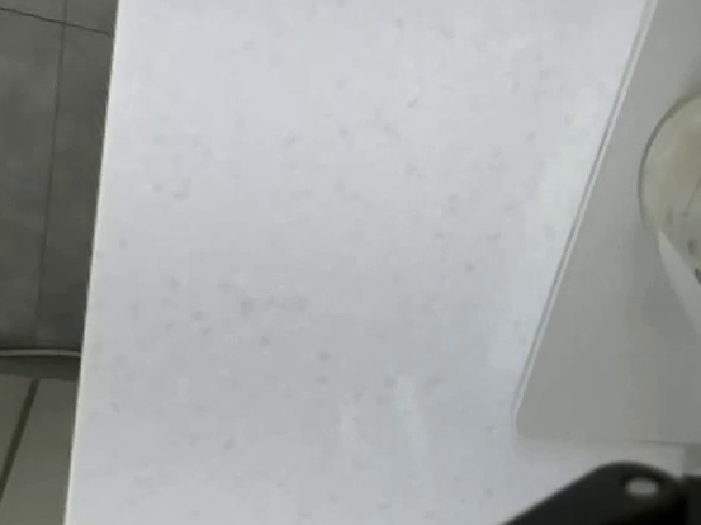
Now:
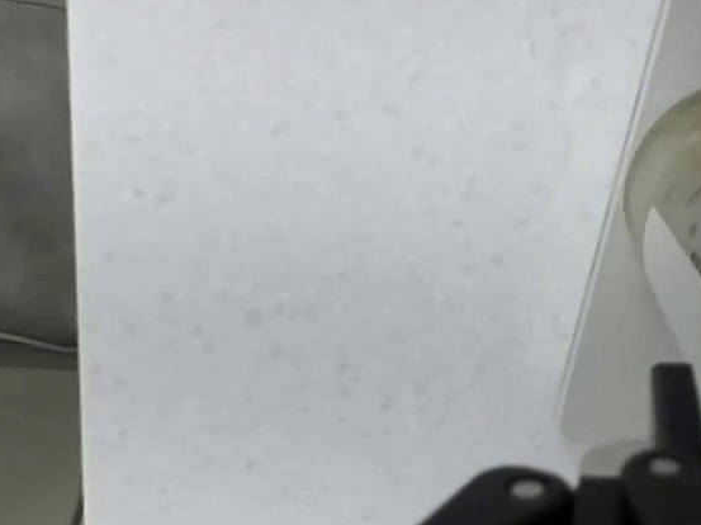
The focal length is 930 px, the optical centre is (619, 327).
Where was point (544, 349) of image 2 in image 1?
[504, 351]
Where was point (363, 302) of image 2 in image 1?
[347, 299]
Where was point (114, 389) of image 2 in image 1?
[113, 366]
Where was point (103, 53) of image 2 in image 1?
[143, 64]
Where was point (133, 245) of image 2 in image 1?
[148, 234]
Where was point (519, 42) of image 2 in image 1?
[504, 80]
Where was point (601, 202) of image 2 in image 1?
[564, 223]
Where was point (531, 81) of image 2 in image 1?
[512, 114]
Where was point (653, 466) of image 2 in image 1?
on the gripper
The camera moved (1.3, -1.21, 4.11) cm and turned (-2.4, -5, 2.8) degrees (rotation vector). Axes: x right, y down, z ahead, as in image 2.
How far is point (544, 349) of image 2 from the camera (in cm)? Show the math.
In image 1: (504, 351)
Lens distortion: small
Corrected for the turn = (504, 351) rotated by (2.4, 5, -2.8) degrees = (586, 316)
Parallax in x = 586 − 544 = 42 px
Pixels from centre = 586 − 619 = -33 px
Depth = (focal length × move right − pixels from centre × move ahead) ÷ parallax = (930 × 1.3 − (-33) × 4.11) ÷ 42 = (1209 − (-135.63)) ÷ 42 = 1344.63 ÷ 42 = 32.0 cm
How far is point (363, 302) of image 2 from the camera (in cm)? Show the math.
In image 1: (347, 299)
Lens distortion: small
Corrected for the turn = (347, 299) rotated by (2.4, 5, -2.8) degrees = (431, 272)
Parallax in x = 431 − 363 = 68 px
Pixels from centre = 431 − 619 = -188 px
Depth = (focal length × move right − pixels from centre × move ahead) ÷ parallax = (930 × 1.3 − (-188) × 4.11) ÷ 68 = (1209 − (-772.68)) ÷ 68 = 1981.68 ÷ 68 = 29.1 cm
